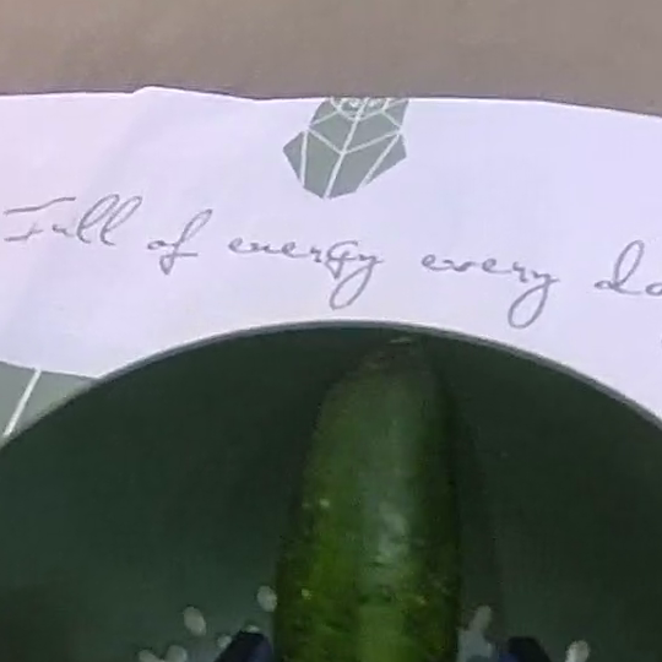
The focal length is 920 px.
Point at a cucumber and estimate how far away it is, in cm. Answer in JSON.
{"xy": [383, 596], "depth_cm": 17.1}
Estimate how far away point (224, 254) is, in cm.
32.9
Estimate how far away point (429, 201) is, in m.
0.33
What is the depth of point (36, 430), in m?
0.19
